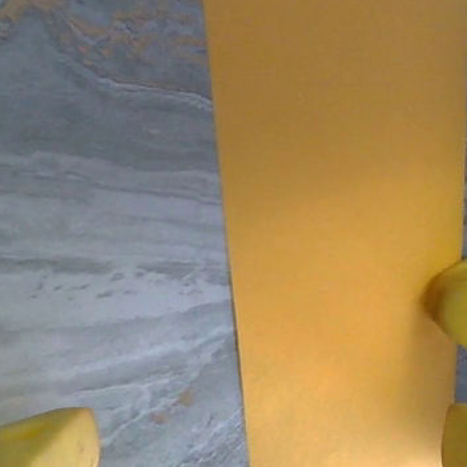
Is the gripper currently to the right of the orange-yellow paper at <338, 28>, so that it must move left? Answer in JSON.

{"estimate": false}

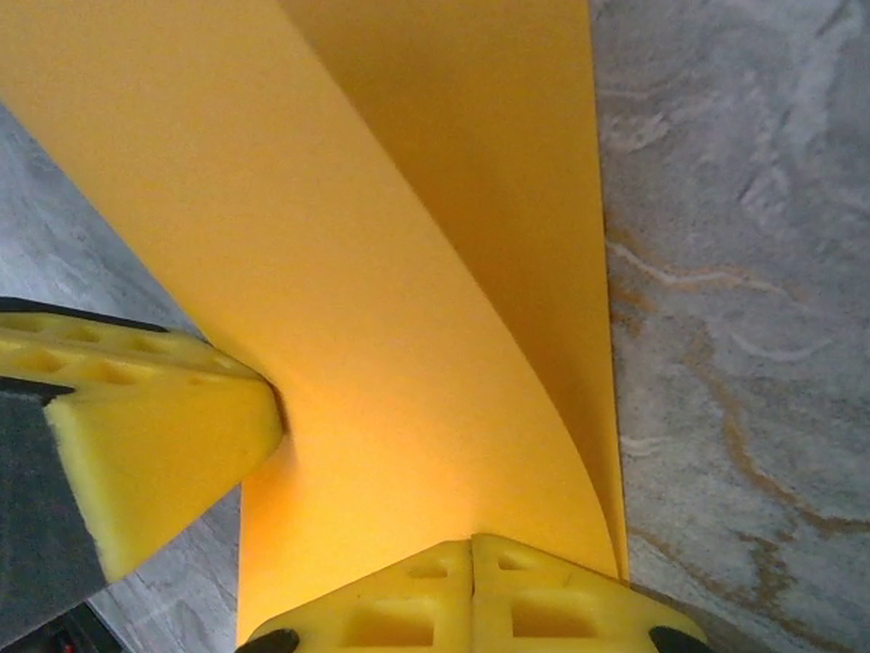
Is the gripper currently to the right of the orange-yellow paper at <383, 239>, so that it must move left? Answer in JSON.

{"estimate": true}

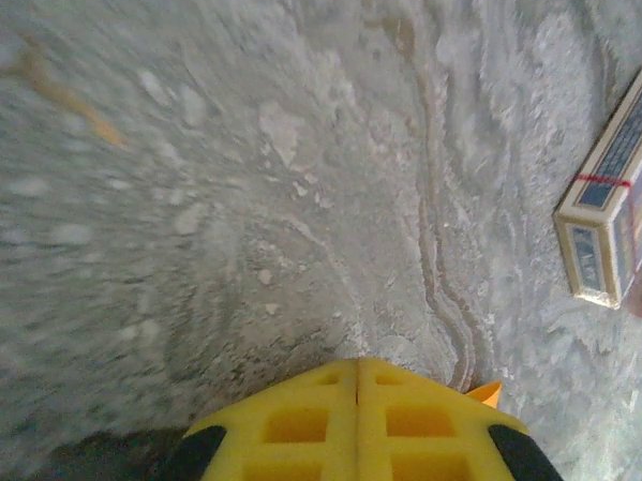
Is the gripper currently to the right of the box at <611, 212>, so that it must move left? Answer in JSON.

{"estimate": false}

